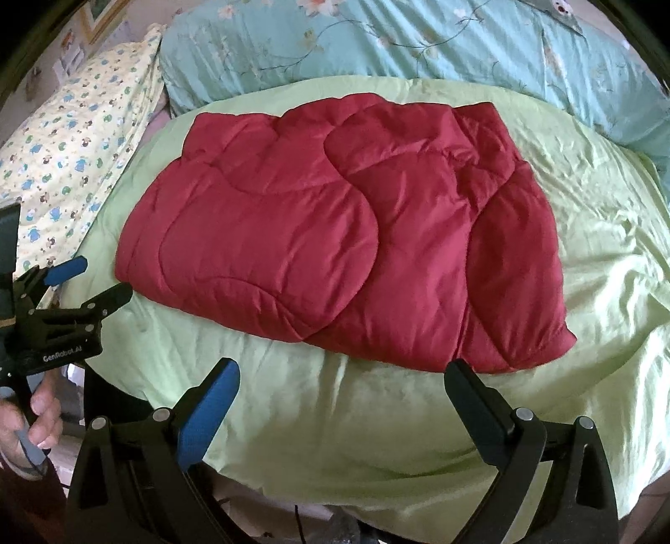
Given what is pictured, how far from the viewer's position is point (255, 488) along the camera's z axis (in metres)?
0.18

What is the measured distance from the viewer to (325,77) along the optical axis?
1.527ft

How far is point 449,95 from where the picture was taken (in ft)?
1.25

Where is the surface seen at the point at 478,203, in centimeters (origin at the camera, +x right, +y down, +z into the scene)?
(10.5, -6.3, 16.7)

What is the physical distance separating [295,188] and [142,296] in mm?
273

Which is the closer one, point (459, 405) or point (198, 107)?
point (459, 405)

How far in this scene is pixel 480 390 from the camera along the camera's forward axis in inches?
3.03

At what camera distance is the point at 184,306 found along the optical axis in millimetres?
223

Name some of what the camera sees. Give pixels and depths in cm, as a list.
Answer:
- green bedcover (377, 460): 16.5 cm

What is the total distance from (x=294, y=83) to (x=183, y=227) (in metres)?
0.52

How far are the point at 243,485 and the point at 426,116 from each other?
425 millimetres

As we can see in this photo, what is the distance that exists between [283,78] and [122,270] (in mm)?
573

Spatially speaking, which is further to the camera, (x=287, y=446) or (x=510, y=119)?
(x=510, y=119)

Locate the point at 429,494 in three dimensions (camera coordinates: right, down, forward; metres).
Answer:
(0.063, 0.145, 0.127)

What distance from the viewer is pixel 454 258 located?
0.506ft

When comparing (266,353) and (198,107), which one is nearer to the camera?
(266,353)

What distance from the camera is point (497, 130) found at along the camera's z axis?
0.21 meters

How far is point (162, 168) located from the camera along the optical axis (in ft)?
1.50
